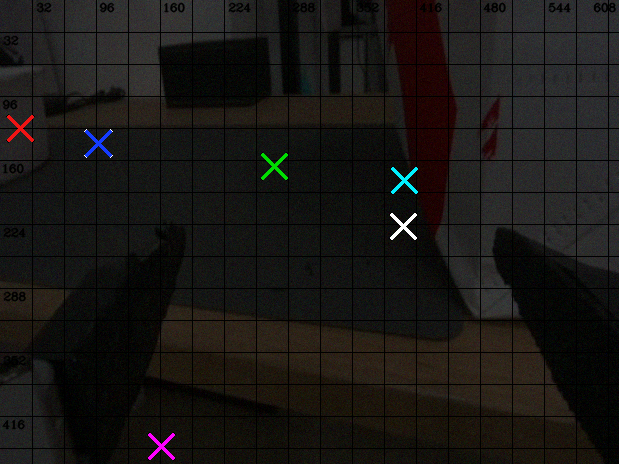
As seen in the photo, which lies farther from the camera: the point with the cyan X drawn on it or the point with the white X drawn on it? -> the point with the cyan X drawn on it
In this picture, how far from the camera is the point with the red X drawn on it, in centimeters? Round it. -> 48 cm
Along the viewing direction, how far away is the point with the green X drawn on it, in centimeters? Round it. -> 46 cm
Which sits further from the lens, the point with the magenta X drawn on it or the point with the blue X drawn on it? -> the point with the magenta X drawn on it
